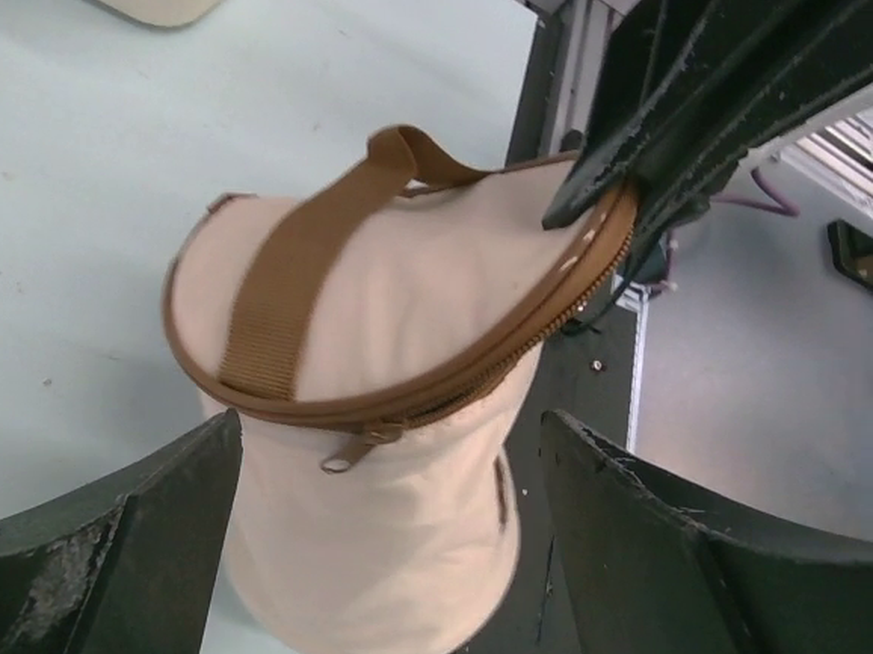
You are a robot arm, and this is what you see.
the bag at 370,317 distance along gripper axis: 2.6 centimeters
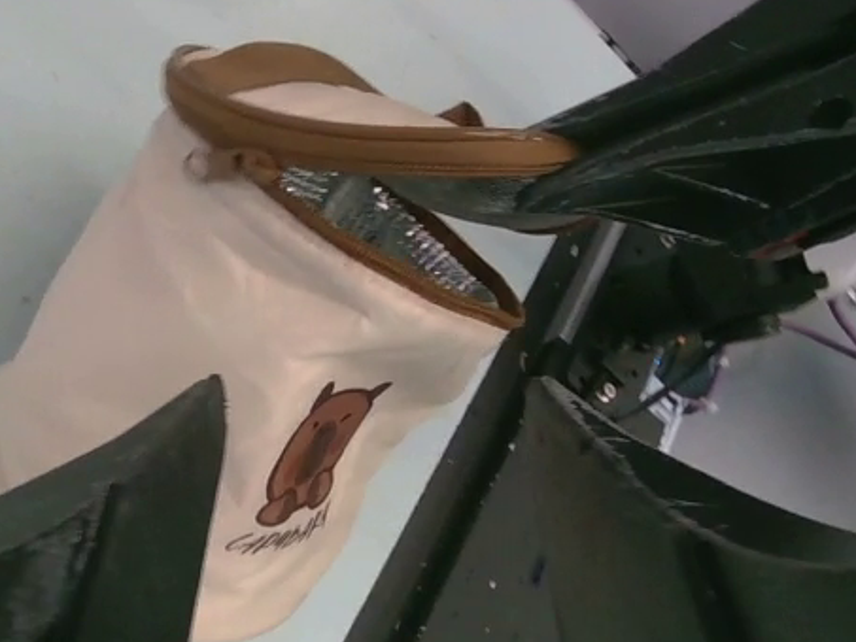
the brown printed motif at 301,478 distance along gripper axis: 3.3 centimeters
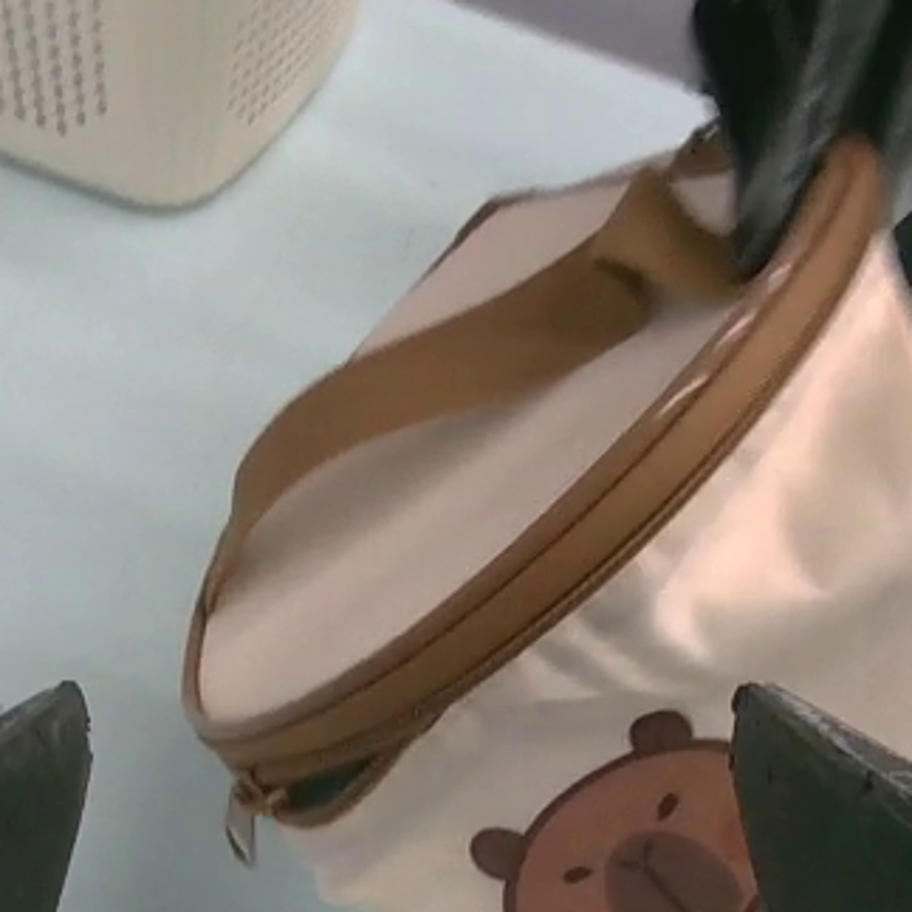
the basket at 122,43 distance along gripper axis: 38.7 centimeters
